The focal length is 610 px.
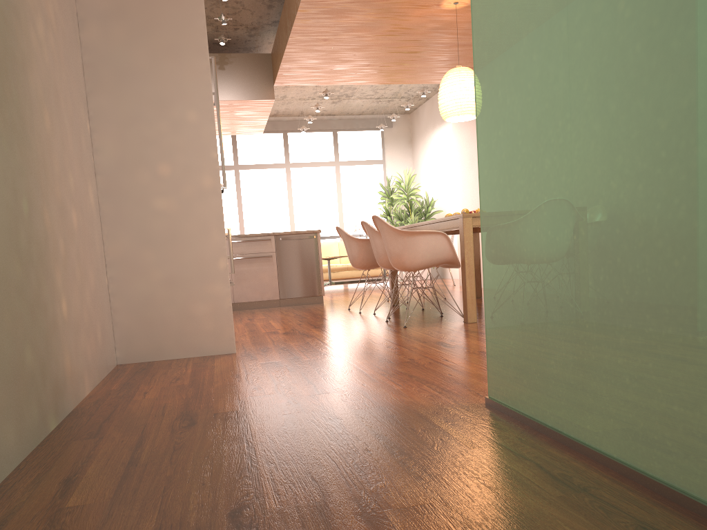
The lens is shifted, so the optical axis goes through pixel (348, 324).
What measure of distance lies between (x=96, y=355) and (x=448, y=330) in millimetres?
2291

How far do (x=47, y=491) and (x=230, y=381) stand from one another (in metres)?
1.37

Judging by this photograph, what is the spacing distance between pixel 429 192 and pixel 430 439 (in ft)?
35.0

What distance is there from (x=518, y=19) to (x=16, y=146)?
5.65 ft

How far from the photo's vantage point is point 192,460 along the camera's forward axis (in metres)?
1.79

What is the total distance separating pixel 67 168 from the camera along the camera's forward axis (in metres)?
2.89

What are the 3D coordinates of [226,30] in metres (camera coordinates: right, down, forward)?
(-1.50, -3.60, 7.47)

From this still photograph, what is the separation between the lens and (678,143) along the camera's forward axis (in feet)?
3.95

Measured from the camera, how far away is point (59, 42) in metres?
2.98

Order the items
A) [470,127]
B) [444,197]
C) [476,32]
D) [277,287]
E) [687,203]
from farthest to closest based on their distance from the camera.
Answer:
[444,197] → [470,127] → [277,287] → [476,32] → [687,203]

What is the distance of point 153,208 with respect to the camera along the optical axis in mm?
3686

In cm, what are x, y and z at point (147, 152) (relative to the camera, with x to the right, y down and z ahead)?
(-121, -103, 365)

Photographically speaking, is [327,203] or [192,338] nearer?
[192,338]

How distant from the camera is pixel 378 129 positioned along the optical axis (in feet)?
41.3

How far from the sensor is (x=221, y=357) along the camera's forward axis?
12.2ft

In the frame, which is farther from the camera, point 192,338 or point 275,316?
point 275,316

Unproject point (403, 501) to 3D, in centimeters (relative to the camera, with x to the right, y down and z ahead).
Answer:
(12, 41, 140)

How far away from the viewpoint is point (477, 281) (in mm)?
6669

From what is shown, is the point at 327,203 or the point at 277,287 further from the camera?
the point at 327,203

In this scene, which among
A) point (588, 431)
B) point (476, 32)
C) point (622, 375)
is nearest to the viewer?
point (622, 375)

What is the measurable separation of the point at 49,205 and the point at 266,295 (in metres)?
4.86

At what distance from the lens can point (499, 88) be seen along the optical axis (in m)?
1.91

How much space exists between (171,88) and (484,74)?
7.57 ft
